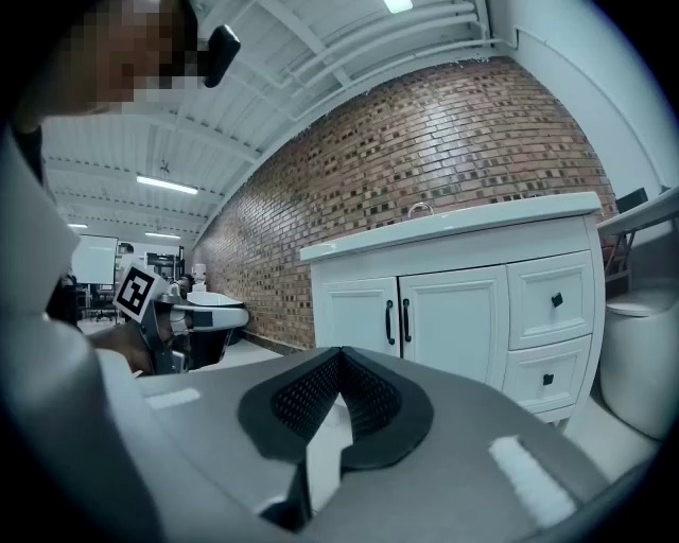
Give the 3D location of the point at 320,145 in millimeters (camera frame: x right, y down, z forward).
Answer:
(-191, -1231, 1354)

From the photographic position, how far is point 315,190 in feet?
4.42

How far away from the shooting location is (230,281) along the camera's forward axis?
2426mm

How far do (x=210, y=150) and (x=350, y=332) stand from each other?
3.57m

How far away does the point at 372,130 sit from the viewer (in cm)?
103.4

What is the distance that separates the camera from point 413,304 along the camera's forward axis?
1.407 feet

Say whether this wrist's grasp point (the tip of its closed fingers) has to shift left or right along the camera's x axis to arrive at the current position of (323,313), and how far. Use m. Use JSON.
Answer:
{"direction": "left", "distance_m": 0.060}

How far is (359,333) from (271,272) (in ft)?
4.71

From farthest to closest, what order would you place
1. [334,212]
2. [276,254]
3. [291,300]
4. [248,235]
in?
1. [248,235]
2. [276,254]
3. [291,300]
4. [334,212]

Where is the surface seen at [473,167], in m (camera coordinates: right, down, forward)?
(0.757, -0.583, 0.657)

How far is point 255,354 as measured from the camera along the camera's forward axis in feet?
5.00

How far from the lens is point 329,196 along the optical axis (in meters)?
1.25

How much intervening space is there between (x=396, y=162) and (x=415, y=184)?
0.732 ft

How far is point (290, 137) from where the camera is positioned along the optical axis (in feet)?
5.53

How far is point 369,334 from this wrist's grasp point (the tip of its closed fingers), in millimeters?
438

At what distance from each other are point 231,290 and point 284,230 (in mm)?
1675

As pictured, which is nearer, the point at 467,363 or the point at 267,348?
the point at 467,363

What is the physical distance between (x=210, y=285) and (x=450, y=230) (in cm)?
464.3

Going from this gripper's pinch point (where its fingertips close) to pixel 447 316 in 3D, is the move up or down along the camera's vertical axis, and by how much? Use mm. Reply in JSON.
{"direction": "down", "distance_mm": 73}

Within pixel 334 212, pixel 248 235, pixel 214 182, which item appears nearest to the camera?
pixel 334 212

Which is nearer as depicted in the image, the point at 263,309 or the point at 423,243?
the point at 423,243

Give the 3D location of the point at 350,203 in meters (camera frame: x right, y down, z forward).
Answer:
(0.077, -0.491, 1.127)

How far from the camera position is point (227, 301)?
7.722 feet

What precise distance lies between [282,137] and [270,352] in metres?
2.78

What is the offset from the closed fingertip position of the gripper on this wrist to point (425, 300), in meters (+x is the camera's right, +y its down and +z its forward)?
(0.245, 0.033, 0.304)

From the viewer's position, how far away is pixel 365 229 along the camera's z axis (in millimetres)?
1049

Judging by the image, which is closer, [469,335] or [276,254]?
[469,335]
